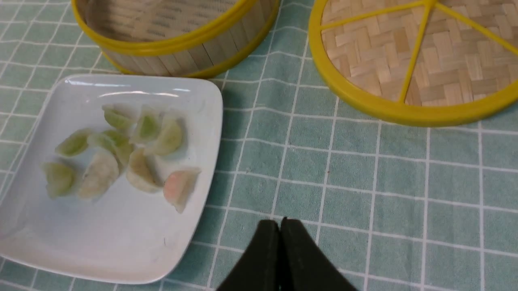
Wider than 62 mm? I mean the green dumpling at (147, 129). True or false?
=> False.
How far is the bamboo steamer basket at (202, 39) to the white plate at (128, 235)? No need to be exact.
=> 228 mm.
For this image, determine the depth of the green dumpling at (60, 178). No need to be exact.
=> 428 mm.
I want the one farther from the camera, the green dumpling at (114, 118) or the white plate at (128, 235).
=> The green dumpling.
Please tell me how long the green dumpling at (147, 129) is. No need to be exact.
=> 46 mm.
